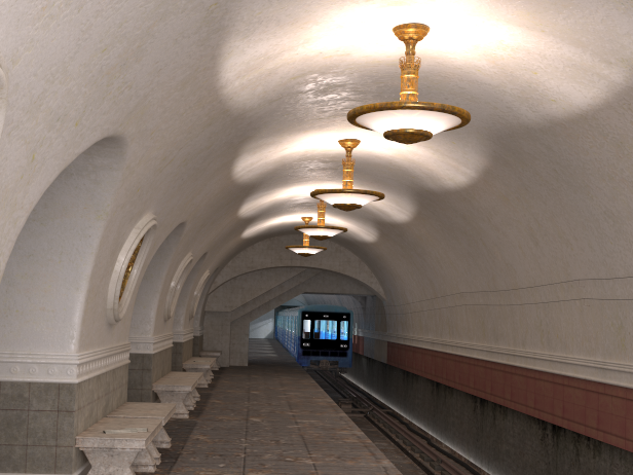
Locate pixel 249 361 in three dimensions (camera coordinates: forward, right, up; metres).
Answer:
(31.62, -2.35, -4.32)

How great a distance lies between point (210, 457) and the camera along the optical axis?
10158mm

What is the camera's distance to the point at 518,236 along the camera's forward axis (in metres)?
12.5

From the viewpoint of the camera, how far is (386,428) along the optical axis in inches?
866

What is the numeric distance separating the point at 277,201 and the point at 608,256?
9001 mm

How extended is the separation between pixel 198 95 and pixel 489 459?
10.5 meters

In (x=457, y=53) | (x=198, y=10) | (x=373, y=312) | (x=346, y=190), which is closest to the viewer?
(x=198, y=10)

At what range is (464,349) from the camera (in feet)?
57.1

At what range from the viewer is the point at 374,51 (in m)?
8.23

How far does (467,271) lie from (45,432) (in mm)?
9863

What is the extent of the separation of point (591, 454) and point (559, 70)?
17.8 ft

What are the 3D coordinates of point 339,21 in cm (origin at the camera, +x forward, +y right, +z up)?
(718, 18, 168)

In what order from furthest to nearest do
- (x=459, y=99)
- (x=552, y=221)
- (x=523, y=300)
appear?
(x=523, y=300) → (x=552, y=221) → (x=459, y=99)

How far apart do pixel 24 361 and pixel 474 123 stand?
538 cm

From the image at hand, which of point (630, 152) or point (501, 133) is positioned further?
point (501, 133)

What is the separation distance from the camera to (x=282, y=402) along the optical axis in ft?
55.6

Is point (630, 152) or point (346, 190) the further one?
point (346, 190)

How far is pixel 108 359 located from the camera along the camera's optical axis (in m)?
9.50

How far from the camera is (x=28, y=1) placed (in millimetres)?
3761

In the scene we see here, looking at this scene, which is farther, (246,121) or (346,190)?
(346,190)

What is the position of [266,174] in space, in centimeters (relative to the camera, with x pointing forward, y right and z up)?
(1391, -76, 96)

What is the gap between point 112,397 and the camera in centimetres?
987

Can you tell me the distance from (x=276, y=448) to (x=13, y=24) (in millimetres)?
8024
